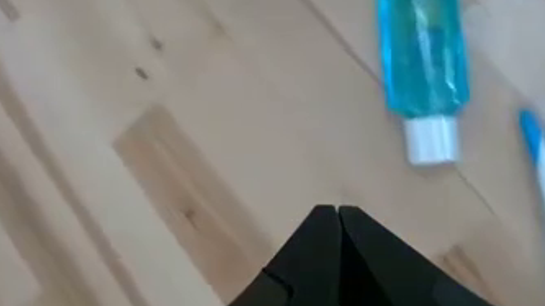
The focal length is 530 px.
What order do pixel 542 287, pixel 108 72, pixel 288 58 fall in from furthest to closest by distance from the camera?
pixel 108 72 > pixel 288 58 > pixel 542 287

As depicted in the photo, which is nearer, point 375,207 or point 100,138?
point 375,207

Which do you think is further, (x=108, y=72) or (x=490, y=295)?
(x=108, y=72)

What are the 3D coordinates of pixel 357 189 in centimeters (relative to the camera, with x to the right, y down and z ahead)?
(4.1, 1.7, 25.7)

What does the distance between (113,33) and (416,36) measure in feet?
0.551

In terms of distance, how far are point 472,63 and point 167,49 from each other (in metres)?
0.157

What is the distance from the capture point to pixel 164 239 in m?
0.288

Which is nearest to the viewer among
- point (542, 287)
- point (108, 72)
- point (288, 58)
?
point (542, 287)

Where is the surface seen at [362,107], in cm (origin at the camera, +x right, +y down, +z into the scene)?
(4.4, -2.2, 25.7)

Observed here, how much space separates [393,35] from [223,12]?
0.308 ft

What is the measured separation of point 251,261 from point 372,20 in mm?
135

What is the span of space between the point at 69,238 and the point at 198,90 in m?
0.113

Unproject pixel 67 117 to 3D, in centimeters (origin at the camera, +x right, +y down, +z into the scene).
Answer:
(-11.7, -2.1, 30.7)

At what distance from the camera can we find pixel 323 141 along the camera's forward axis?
0.861ft

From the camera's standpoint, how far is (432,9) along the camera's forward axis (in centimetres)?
22.8

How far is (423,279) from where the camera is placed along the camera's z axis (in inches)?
2.83

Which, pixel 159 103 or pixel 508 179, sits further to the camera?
pixel 159 103

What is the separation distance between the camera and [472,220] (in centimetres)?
24.1

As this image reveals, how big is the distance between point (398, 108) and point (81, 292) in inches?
7.95

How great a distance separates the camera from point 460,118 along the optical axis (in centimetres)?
24.3

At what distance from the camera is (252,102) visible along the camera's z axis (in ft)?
0.897

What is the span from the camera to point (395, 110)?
0.783ft

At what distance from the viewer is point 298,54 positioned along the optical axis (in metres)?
0.267
